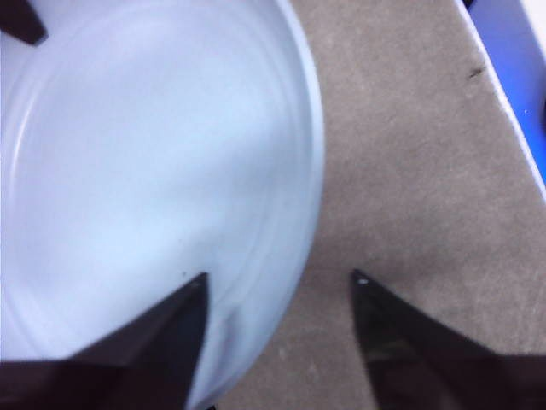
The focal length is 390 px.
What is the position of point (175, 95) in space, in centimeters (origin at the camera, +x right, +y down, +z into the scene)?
(-4.6, -4.8, 17.0)

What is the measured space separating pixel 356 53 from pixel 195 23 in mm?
175

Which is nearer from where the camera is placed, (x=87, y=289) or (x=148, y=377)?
(x=148, y=377)

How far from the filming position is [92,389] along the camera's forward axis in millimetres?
65

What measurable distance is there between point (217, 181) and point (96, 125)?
0.221 ft

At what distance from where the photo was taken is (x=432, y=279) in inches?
11.11

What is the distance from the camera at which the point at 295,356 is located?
0.357 meters

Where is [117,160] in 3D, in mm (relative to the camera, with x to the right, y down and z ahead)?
(-73, -21, 175)

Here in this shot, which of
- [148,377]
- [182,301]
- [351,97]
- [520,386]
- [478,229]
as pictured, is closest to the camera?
[520,386]

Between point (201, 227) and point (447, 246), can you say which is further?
point (447, 246)

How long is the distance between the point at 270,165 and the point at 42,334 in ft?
0.406

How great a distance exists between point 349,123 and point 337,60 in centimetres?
5.3

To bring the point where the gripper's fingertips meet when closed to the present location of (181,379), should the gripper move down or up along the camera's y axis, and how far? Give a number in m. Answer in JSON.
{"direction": "down", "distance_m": 0.020}

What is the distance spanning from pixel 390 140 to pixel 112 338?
9.97 inches

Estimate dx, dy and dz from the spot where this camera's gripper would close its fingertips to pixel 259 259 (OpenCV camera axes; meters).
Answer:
(-0.007, -0.006, 0.014)

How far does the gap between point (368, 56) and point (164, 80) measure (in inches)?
7.36

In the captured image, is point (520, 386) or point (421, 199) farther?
point (421, 199)

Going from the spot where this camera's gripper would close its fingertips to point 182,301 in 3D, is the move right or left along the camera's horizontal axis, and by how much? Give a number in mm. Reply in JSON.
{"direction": "left", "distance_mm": 26}

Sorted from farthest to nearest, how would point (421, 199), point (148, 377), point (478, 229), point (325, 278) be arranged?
1. point (325, 278)
2. point (421, 199)
3. point (478, 229)
4. point (148, 377)

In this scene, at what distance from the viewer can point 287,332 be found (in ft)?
1.184

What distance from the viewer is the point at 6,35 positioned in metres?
0.176

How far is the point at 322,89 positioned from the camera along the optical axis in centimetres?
32.8

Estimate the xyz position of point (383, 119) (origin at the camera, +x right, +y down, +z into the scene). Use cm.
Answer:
(8.0, -6.6, 29.7)

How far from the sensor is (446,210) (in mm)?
274

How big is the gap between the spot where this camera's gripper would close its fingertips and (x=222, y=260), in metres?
0.032

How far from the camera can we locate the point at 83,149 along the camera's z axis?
180 mm

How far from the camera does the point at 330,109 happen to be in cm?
32.3
